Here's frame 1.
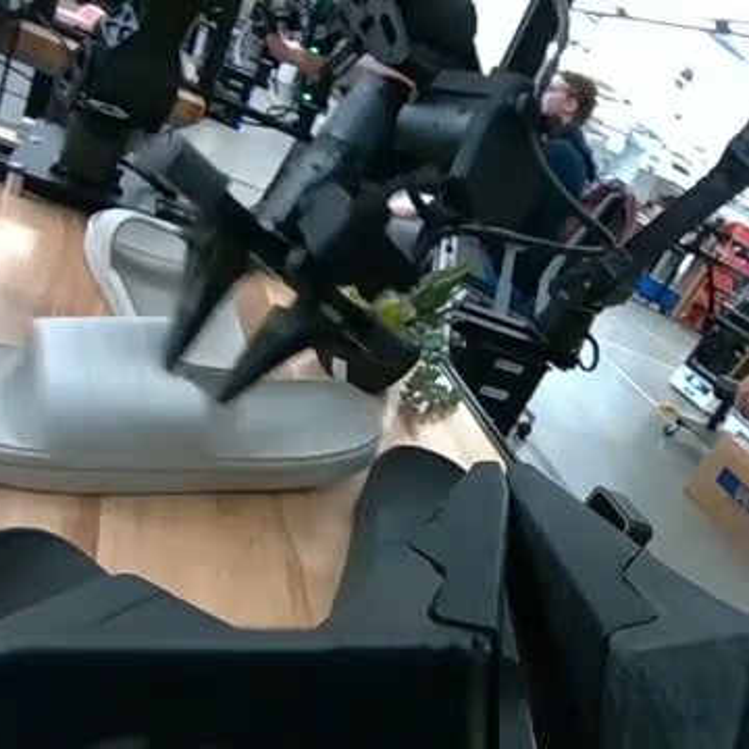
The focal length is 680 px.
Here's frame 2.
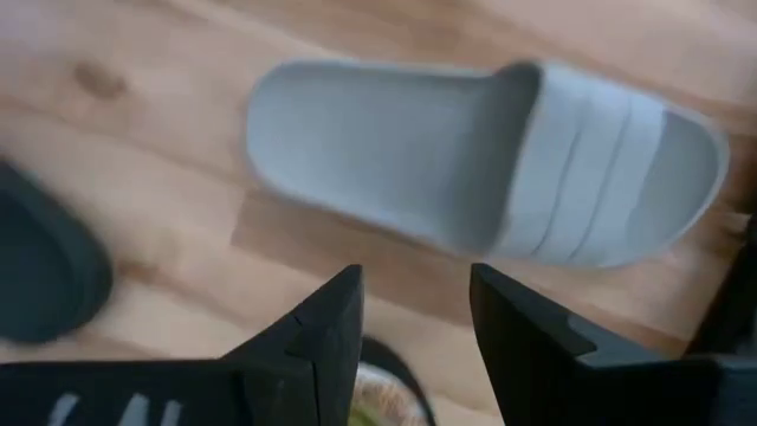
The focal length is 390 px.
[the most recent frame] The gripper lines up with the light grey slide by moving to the right.
